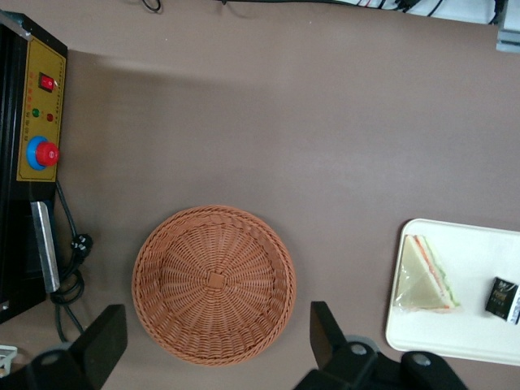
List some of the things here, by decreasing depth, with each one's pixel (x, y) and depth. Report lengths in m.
- wrapped sandwich: [422, 283]; 0.623 m
- white tray: [472, 257]; 0.623 m
- brown wicker basket: [213, 285]; 0.604 m
- black yellow control box: [33, 62]; 0.505 m

